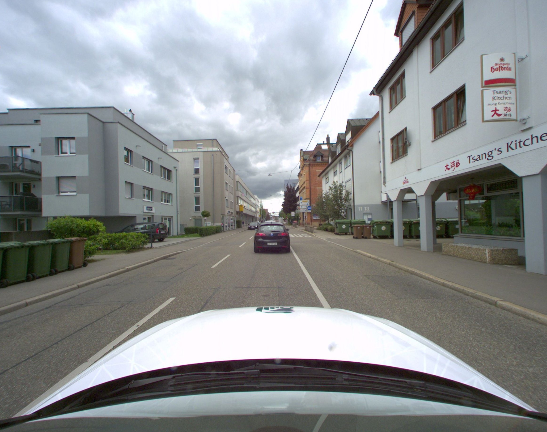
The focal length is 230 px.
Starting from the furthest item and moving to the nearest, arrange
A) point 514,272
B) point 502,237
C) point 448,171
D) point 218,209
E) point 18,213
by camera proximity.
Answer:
1. point 218,209
2. point 18,213
3. point 502,237
4. point 448,171
5. point 514,272

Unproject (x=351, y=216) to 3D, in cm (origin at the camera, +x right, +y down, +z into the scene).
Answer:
(810, 4, 2383)

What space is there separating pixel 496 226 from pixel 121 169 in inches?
924

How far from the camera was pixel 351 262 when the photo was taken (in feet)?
26.5

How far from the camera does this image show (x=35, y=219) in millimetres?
17585

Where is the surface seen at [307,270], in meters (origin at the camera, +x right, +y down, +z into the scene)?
(1.01, 1.61, 6.78)

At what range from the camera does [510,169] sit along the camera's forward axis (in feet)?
20.4

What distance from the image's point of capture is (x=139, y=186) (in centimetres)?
2054

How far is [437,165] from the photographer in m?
9.03

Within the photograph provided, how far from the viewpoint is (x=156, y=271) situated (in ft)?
24.9

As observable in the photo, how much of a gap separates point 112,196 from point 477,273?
21366mm

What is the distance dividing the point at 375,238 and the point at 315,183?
1010 inches

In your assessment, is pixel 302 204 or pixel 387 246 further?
pixel 302 204

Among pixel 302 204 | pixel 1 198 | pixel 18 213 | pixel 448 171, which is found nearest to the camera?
pixel 448 171

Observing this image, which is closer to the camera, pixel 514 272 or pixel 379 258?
pixel 514 272

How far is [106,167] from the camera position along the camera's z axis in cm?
1770

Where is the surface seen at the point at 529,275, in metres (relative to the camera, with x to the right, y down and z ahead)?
(6.02, 1.38, 5.40)

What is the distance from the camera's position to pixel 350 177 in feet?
76.5

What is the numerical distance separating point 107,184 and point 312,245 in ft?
53.5

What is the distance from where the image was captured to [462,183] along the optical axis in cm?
1090

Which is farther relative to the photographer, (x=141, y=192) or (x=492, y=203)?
(x=141, y=192)

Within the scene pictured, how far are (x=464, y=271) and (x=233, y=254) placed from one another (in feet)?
26.9

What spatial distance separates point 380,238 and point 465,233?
6.76 m
